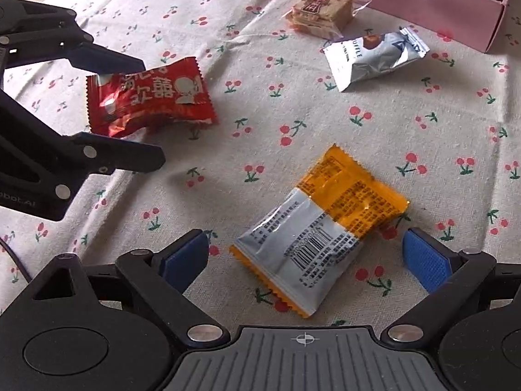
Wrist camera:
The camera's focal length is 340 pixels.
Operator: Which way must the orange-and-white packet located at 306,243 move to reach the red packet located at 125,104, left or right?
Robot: left
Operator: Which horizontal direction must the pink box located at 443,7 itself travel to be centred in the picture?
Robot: left
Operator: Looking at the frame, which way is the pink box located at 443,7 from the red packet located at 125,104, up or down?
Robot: up
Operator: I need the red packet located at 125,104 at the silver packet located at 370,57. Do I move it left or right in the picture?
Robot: right
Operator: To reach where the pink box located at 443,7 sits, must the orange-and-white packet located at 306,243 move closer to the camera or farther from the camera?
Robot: farther
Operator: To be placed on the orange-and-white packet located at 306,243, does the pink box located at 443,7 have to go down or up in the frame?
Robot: down
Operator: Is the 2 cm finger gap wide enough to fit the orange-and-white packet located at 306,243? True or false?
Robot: false
